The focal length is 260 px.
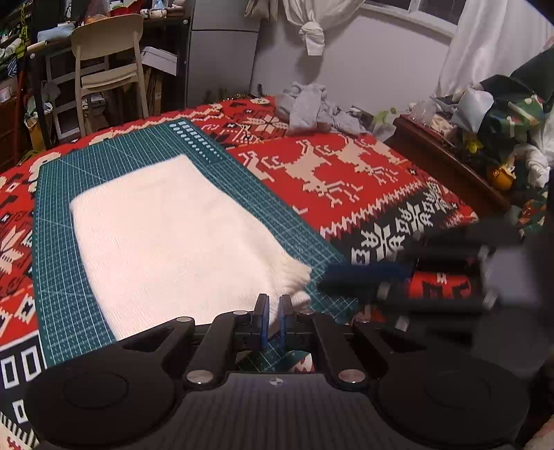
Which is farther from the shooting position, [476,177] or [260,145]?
[476,177]

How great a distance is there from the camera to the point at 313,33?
105.8 centimetres

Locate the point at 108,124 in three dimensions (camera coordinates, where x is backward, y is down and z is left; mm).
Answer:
(-1281, -757, 1096)

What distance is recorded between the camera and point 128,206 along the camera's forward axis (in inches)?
8.29

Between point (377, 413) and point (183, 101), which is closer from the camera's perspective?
point (377, 413)

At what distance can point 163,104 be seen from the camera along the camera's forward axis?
153.9cm

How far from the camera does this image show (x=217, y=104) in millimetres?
517

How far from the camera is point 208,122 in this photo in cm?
44.5

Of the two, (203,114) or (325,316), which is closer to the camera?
(325,316)

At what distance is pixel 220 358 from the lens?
0.225 ft

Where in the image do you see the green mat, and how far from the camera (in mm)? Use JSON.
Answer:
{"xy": [59, 277], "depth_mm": 184}

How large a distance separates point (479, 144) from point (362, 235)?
0.661 metres

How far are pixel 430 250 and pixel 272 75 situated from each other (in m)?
1.836

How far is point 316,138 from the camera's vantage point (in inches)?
17.83

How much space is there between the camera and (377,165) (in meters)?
0.416

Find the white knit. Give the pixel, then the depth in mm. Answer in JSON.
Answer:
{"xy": [173, 239], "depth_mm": 197}

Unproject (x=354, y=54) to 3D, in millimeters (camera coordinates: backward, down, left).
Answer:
(-1077, -1007, -417)

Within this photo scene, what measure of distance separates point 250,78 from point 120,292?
1.905 meters

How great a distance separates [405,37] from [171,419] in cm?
143.6

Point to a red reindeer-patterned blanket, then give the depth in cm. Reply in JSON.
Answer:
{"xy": [346, 180], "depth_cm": 37.1}
